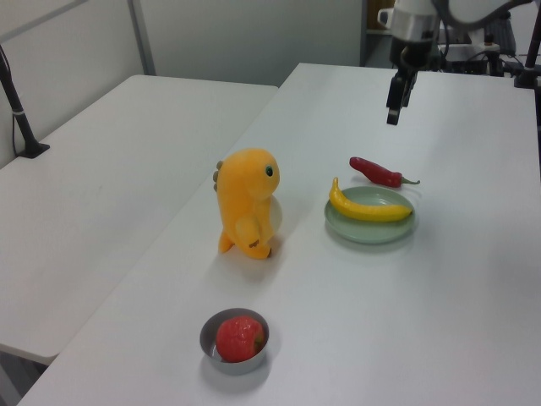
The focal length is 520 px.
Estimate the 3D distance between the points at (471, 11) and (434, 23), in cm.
13.2
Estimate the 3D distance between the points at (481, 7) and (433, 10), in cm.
13.0
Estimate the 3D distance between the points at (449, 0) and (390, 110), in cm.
25.3
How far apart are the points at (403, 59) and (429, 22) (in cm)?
8.0
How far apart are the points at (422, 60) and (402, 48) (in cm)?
4.5
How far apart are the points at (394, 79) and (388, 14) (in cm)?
12.6
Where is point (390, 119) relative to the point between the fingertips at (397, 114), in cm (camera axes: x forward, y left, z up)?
-4.7, 2.5, -1.8
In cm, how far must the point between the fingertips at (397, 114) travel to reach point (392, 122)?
5.8
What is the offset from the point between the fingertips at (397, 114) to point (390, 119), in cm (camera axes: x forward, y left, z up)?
-4.9, 2.7, -1.8
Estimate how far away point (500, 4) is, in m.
0.789
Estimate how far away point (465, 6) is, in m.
0.797
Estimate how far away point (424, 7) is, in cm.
90.5
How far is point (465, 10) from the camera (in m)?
0.800
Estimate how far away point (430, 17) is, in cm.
91.5
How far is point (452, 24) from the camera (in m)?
0.833
